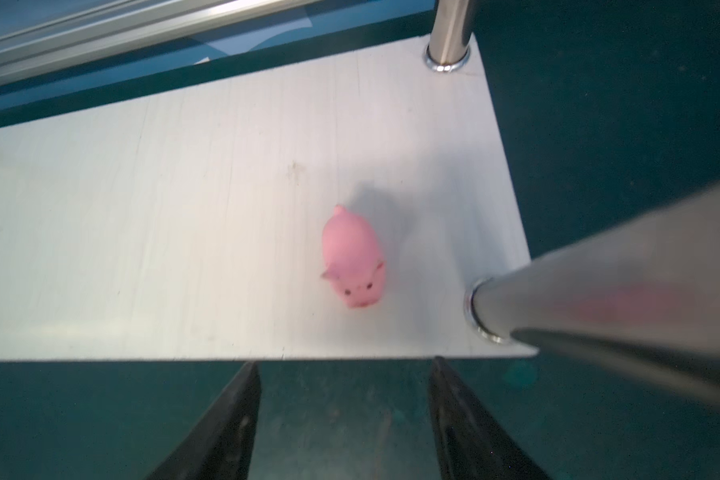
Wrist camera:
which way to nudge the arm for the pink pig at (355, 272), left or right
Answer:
Right
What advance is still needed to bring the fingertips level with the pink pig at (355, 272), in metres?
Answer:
~0.044 metres
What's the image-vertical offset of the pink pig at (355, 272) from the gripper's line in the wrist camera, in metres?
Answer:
Up by 0.009 metres
